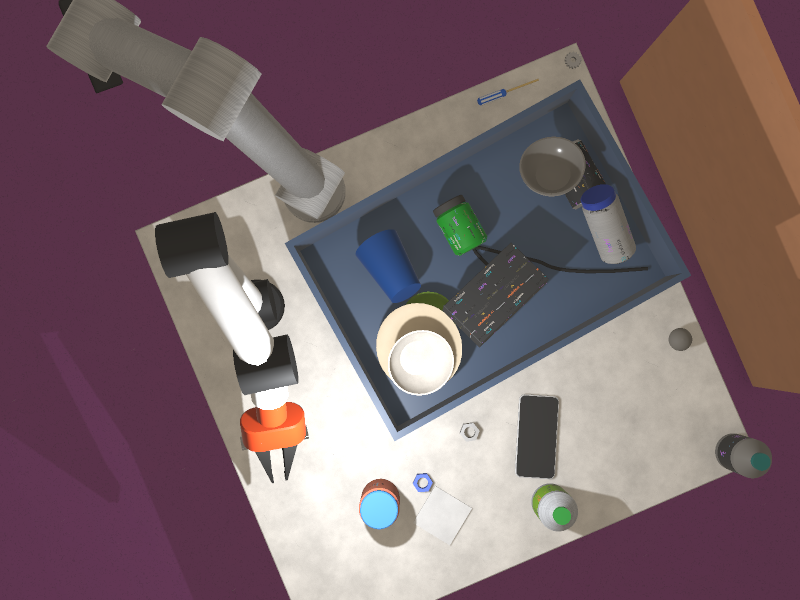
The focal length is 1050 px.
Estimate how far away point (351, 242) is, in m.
1.979
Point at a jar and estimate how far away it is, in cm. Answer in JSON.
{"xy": [379, 504], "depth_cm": 182.6}
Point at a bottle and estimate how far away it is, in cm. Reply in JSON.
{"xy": [743, 455], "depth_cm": 184.4}
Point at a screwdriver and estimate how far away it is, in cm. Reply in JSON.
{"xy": [499, 94], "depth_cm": 197.4}
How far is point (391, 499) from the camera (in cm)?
182.6
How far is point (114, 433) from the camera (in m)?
2.769
